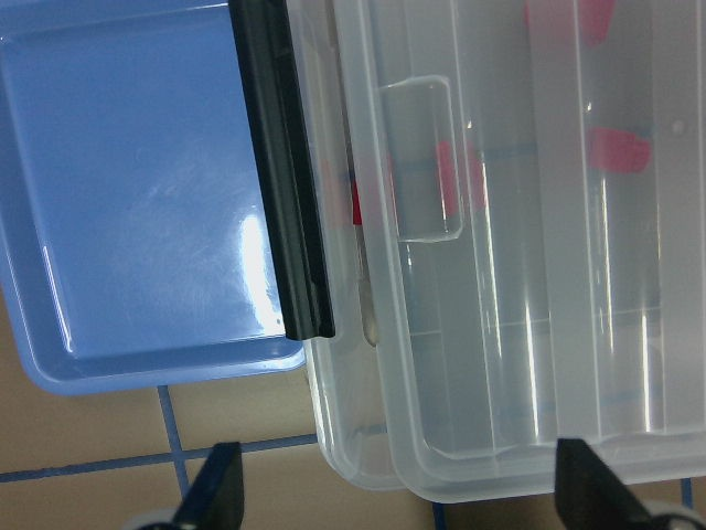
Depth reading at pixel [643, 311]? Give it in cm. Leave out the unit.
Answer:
45.3
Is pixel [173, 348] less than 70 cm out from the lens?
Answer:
Yes
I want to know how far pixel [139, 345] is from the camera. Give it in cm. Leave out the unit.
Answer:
46.5
